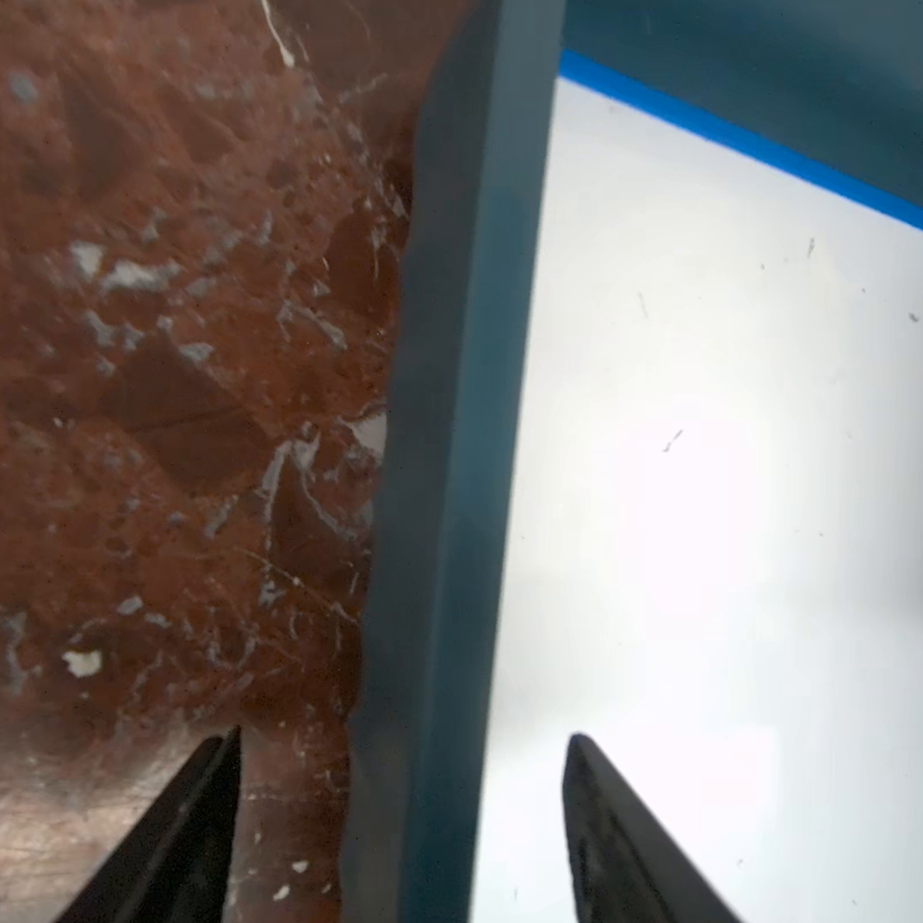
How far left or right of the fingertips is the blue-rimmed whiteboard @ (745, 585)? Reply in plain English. 8.9 cm right, roughly.
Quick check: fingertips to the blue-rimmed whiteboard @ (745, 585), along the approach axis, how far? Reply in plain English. Estimated 5.3 cm.
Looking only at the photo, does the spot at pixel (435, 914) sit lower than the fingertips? Yes.
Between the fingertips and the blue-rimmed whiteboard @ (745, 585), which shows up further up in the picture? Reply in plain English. The blue-rimmed whiteboard @ (745, 585) is further up in the picture.
